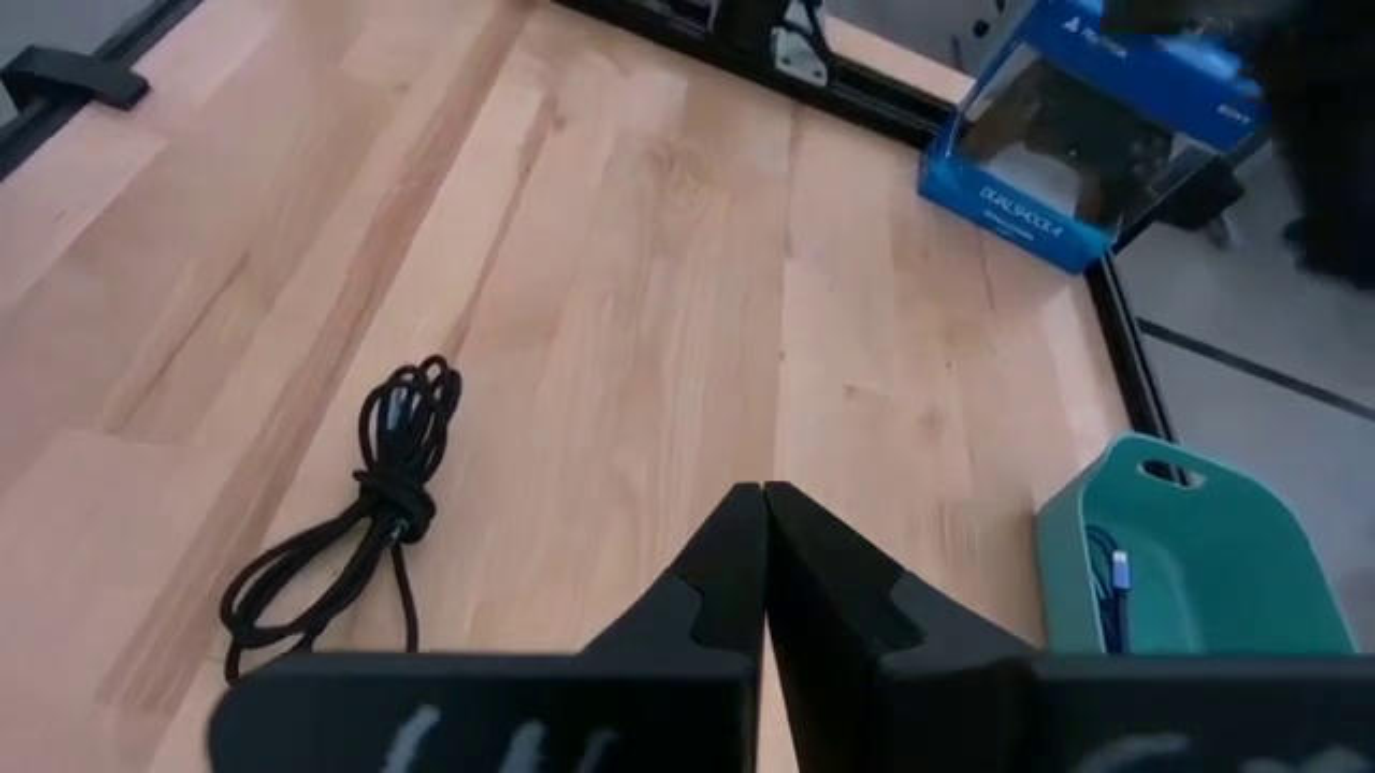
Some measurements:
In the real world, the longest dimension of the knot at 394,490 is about 35 millimeters.
